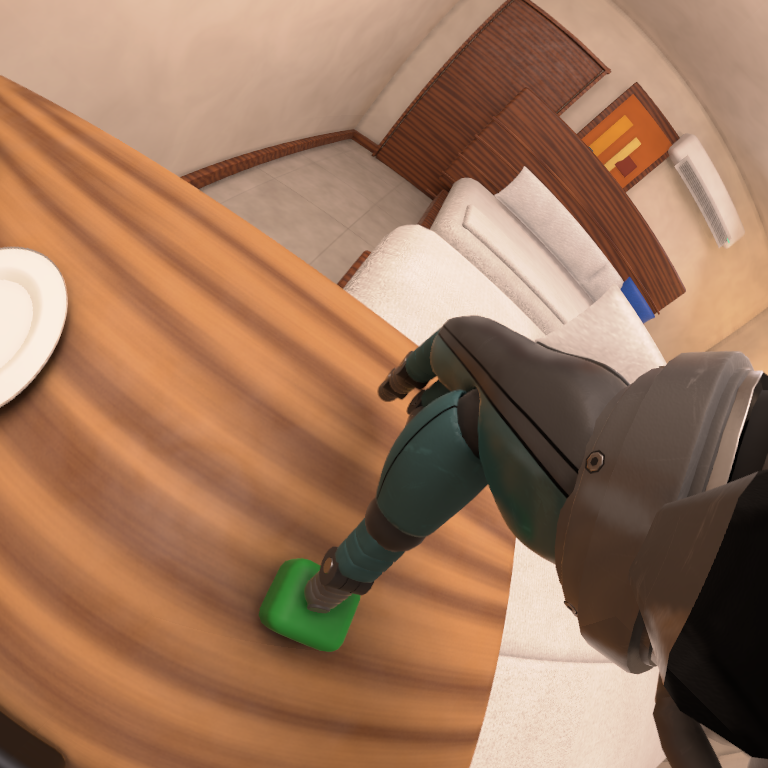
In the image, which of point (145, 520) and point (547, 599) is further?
point (547, 599)

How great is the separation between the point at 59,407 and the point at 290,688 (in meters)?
0.19

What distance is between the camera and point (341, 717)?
12.3 centimetres

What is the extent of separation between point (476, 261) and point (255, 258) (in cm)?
143.3

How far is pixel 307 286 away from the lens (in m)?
0.27

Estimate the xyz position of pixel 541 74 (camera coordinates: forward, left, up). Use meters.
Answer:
(1.811, -1.311, 2.577)

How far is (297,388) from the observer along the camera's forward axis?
21.7 cm

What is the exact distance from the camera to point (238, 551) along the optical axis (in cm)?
14.8

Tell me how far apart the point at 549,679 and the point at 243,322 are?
2.490 feet

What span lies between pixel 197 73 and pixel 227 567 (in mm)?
1450

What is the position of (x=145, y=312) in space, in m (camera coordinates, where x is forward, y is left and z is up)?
(0.175, 0.149, 0.045)

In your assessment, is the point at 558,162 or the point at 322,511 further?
the point at 558,162

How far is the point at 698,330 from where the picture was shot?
295.6cm

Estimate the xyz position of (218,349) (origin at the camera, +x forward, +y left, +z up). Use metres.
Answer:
(0.196, 0.103, 0.021)

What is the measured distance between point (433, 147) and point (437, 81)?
2.134 ft

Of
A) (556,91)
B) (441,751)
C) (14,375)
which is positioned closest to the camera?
(14,375)

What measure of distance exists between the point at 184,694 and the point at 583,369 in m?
0.20

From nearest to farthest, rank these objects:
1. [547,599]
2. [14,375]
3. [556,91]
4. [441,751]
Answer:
[14,375] < [441,751] < [547,599] < [556,91]

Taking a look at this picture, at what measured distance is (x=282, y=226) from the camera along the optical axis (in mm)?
1520

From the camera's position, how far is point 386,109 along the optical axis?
2534 mm

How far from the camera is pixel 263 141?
61.99 inches

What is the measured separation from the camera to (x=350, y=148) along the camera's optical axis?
8.528 ft
